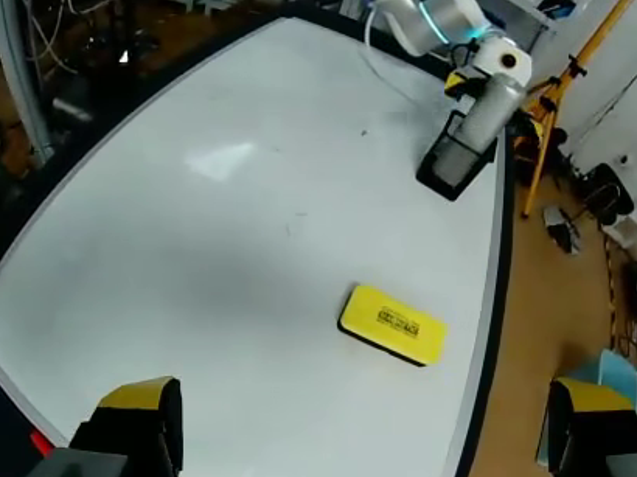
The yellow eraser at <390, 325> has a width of 4.9 centimeters.
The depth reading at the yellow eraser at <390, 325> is 32.3 centimeters.
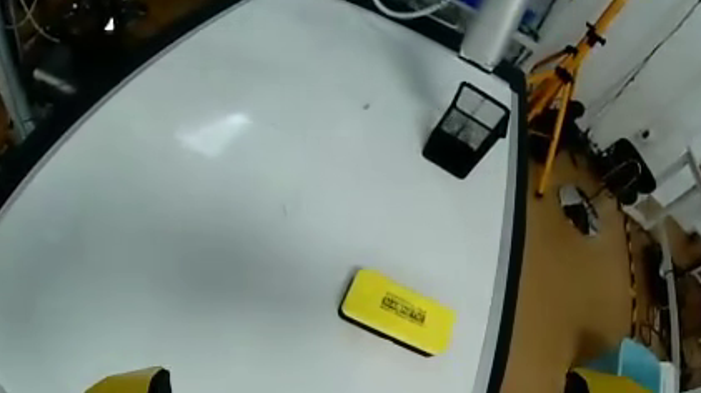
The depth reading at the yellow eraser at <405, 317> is 32.2 centimeters.
